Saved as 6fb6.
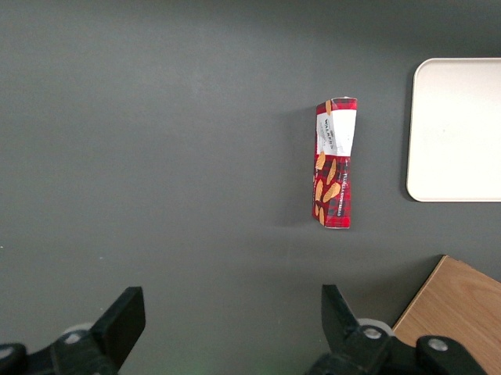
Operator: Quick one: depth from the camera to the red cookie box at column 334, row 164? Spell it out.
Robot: Fifty centimetres
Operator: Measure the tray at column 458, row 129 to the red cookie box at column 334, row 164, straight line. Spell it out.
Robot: Twenty-eight centimetres
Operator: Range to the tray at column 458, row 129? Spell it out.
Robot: Fifty-seven centimetres
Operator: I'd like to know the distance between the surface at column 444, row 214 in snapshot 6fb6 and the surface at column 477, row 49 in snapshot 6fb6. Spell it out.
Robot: Thirty-one centimetres
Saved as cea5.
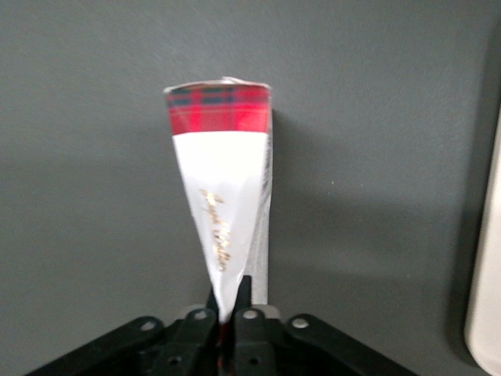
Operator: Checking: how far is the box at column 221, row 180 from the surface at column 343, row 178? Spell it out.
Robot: Twelve centimetres
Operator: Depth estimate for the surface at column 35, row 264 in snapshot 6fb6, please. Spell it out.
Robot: Sixty-one centimetres
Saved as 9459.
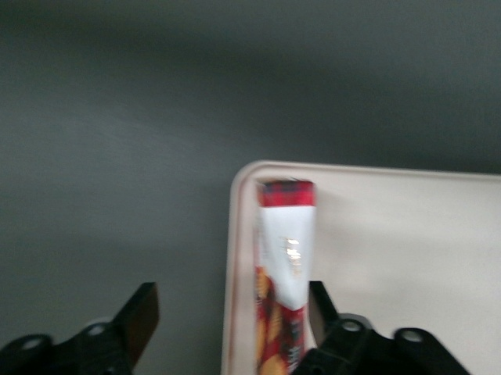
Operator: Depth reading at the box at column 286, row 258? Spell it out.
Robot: Twenty-three centimetres
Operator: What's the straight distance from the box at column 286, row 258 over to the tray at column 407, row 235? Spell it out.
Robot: Seventeen centimetres
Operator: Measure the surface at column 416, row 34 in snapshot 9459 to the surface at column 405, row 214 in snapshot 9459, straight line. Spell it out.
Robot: Nineteen centimetres
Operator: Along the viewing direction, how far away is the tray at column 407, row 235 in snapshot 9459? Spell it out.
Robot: Thirty-three centimetres
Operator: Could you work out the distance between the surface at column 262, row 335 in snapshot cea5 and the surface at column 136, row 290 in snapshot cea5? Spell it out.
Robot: Eighteen centimetres
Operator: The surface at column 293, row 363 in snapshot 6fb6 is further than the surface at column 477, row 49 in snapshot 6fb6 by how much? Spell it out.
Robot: Eight centimetres
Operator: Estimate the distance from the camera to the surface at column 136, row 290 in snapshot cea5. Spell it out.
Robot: Twenty-five centimetres
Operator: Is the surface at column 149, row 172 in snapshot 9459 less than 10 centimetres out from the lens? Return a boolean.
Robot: False
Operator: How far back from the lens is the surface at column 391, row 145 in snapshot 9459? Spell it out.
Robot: Thirty-two centimetres
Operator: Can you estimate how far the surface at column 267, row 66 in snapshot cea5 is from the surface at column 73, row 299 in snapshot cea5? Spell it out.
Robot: Twenty-four centimetres
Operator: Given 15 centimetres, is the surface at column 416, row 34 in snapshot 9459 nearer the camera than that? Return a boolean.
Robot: False
